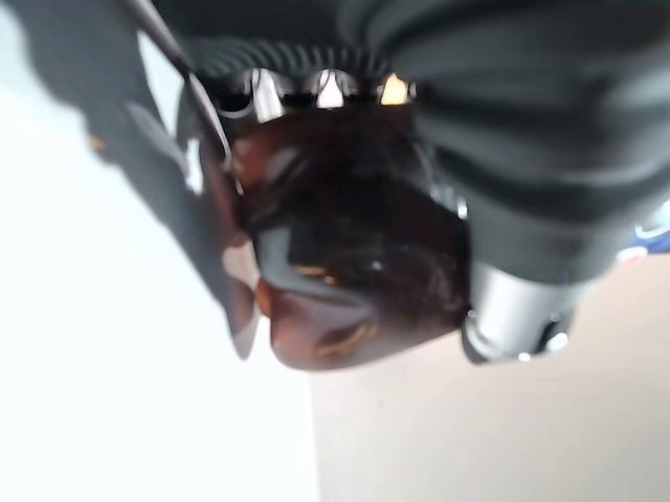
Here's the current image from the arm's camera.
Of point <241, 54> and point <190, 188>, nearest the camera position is point <241, 54>.
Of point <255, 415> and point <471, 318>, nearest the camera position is point <471, 318>.
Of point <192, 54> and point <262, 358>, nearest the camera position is point <192, 54>.
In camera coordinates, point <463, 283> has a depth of 9.0 cm.
